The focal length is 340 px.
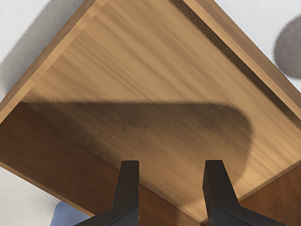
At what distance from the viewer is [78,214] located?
0.592 ft

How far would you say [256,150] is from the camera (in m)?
0.162

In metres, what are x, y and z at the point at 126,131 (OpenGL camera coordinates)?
(-0.011, -0.008, -0.156)

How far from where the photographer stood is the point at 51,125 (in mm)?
155

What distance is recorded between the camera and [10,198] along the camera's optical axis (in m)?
0.187

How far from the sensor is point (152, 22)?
0.127m

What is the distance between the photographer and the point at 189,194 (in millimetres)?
180

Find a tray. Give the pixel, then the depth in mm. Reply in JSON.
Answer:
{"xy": [168, 118], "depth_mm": 152}

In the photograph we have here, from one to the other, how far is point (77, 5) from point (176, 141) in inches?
2.88

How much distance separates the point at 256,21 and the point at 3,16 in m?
0.095

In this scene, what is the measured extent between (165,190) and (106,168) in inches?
1.38

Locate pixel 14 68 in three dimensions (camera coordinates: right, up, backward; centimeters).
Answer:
(-5.6, 1.8, -14.2)

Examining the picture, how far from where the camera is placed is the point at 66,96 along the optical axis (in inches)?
5.75

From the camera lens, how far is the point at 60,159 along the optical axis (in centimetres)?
14.5

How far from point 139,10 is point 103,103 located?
4.4 centimetres
